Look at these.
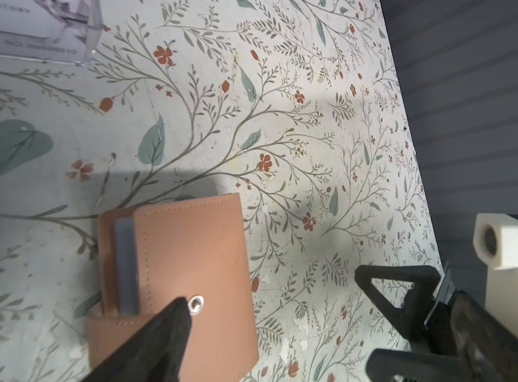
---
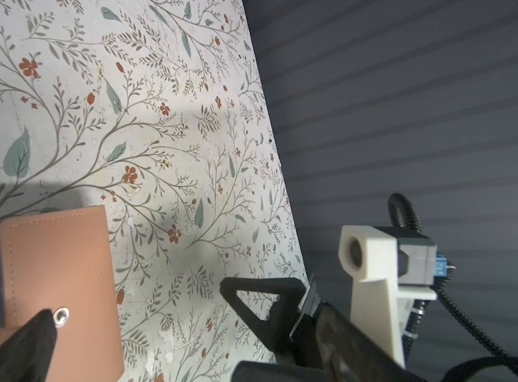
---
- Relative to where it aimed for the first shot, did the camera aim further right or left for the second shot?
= right
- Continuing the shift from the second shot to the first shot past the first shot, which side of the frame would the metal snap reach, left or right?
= right
